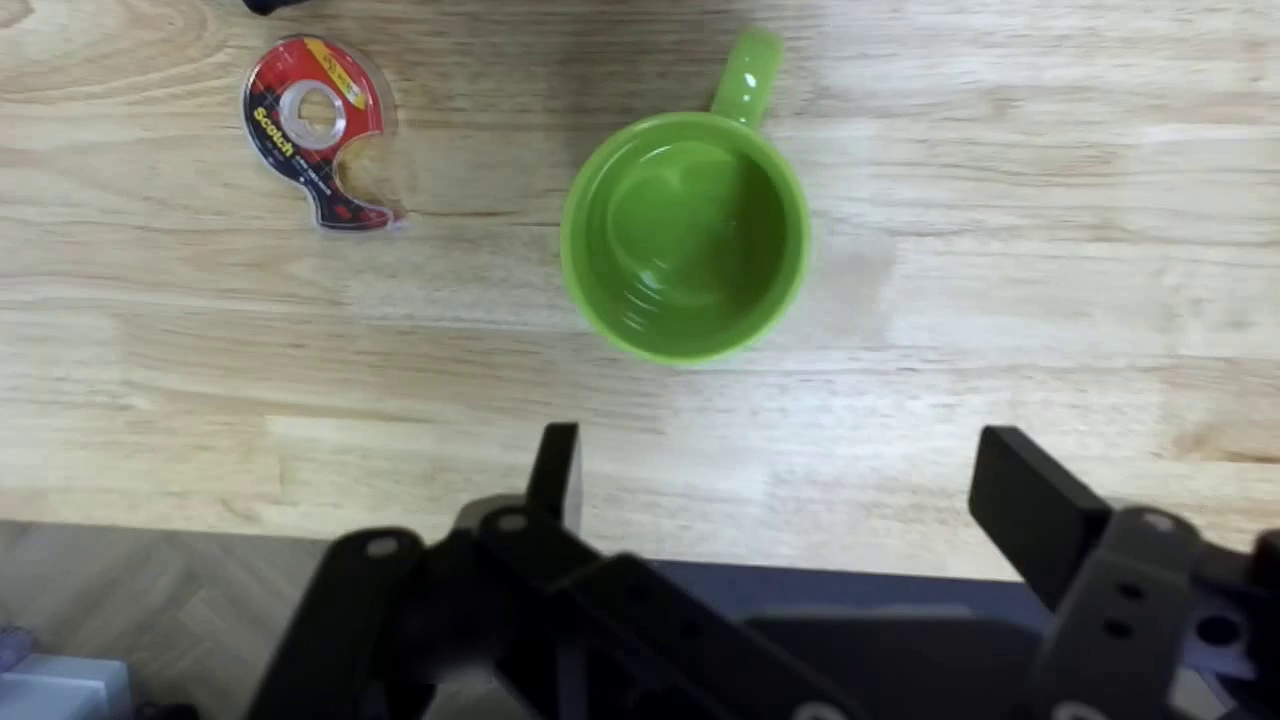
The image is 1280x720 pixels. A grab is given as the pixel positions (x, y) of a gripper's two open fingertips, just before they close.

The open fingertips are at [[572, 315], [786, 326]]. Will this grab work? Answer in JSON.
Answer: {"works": true}

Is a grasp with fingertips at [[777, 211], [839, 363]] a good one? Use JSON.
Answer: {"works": false, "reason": "finger_hits_object"}

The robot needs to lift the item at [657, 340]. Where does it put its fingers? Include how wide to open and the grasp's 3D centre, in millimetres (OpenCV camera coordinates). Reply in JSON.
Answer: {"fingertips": [[565, 175], [808, 172]], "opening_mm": 90, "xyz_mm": [15, -70, 271]}

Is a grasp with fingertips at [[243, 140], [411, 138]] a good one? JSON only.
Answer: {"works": true}

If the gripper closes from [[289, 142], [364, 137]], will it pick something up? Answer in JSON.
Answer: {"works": false, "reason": "too_narrow"}

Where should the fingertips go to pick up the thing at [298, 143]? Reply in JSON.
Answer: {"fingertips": [[240, 140], [414, 137]]}

